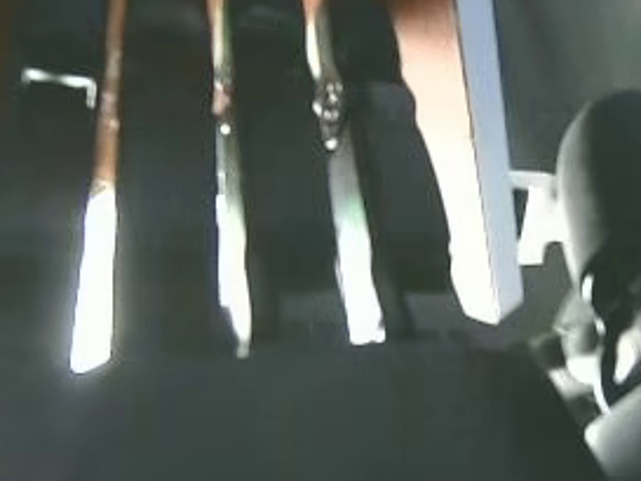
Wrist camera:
### Point 597,26 — depth (mm)? A rough figure will do. Leave out the unit.
806

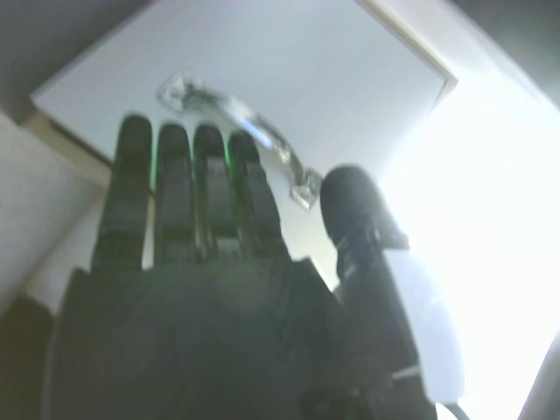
### Point 449,217 — depth (mm)? A rough figure will do. Leave out the unit.
464

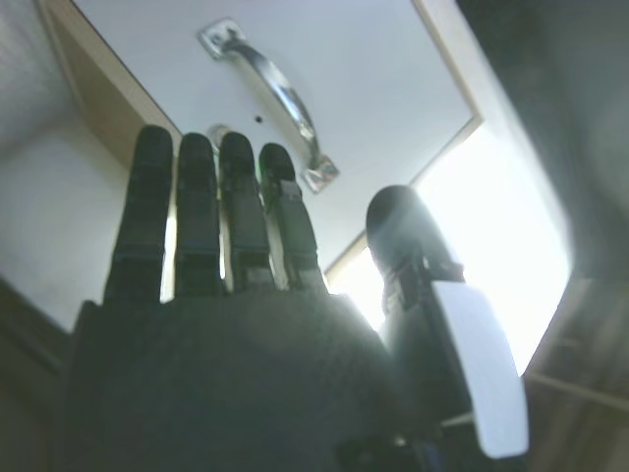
### Point 257,115 — depth (mm)? A rough figure will do. Leave out the unit.
227

